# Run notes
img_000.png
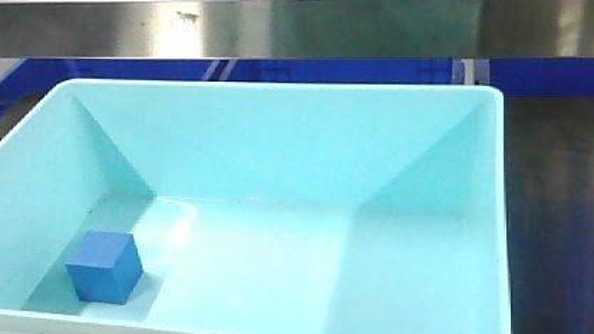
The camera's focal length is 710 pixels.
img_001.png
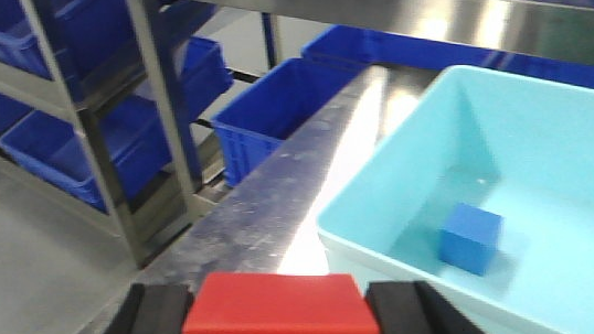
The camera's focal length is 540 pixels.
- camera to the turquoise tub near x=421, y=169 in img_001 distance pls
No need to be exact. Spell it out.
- Forty-six centimetres.
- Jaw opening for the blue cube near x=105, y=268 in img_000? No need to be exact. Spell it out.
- Five centimetres.
